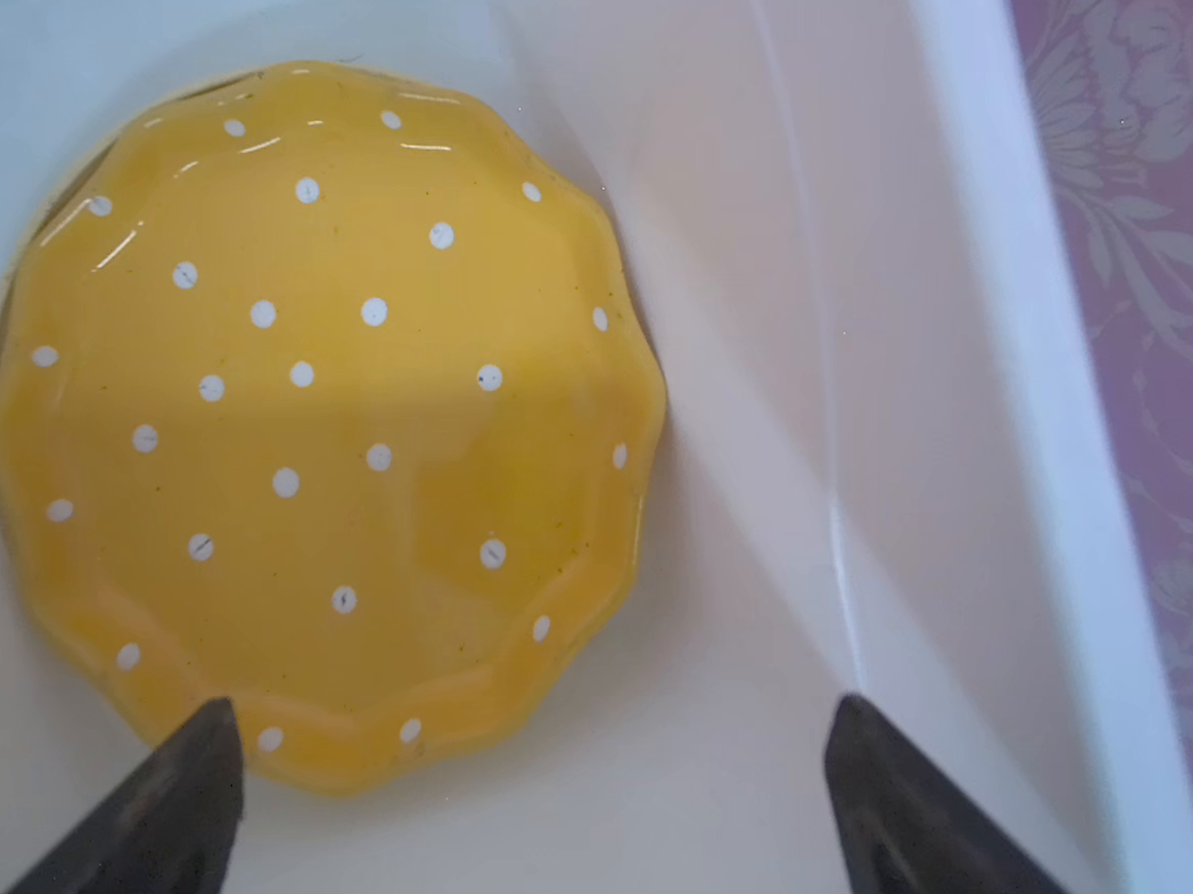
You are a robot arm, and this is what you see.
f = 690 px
**Question:** The yellow plate less wide than 0.1 m?
**Answer:** No

**Question:** How far is the yellow plate from me, looking through this camera in m?
**Answer:** Somewhere near 0.210 m.

